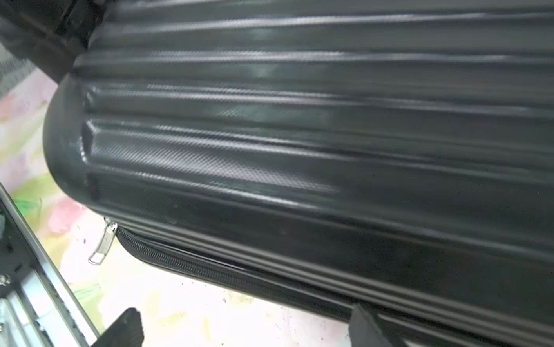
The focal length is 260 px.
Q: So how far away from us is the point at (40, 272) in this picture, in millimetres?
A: 304 millimetres.
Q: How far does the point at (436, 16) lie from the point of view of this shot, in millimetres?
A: It's about 108 millimetres away.
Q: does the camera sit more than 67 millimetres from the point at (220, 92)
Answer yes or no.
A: Yes.
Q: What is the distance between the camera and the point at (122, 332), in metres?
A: That's 0.077 metres.
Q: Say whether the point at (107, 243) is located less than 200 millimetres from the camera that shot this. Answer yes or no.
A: No.
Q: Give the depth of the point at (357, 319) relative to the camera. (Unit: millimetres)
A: It's about 92 millimetres away.
